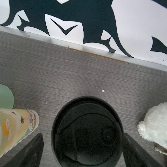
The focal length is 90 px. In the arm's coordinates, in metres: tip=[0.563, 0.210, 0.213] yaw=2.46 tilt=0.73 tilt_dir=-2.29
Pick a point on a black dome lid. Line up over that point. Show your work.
Black dome lid: pixel (86, 131)
Spot straight below the gripper: (84, 137)
Offset right in the image ≈ 0.002 m
Offset up in the image ≈ 0.005 m
Image right, in the arm's axes = (cos(yaw), sin(yaw)) = (cos(2.46), sin(2.46)) = (-0.777, 0.630)
Image up, in the arm's axes = (-sin(yaw), cos(yaw)) = (-0.630, -0.777)
Move = offset right × image right + offset up × image up = 0.002 × (-0.777, 0.630) + 0.005 × (-0.630, -0.777) = (-0.005, -0.003) m
Goal = tip + move = (0.563, 0.210) + (-0.005, -0.003) = (0.558, 0.207) m
Length of the move = √((-0.005)² + (-0.003)²) = 0.006 m
Already lined up (within 0.02 m)? 0.006 < 0.02, so yes
